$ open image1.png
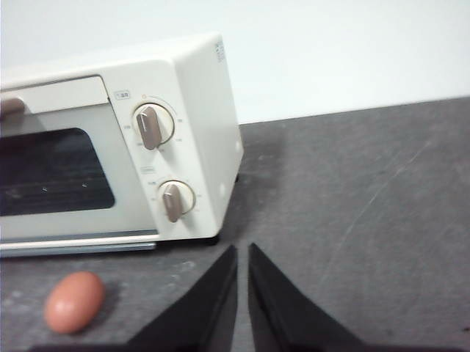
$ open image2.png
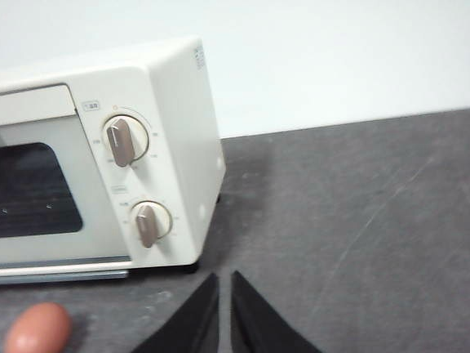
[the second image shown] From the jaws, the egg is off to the left as seen in the photo.
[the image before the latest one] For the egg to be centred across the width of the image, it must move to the right.
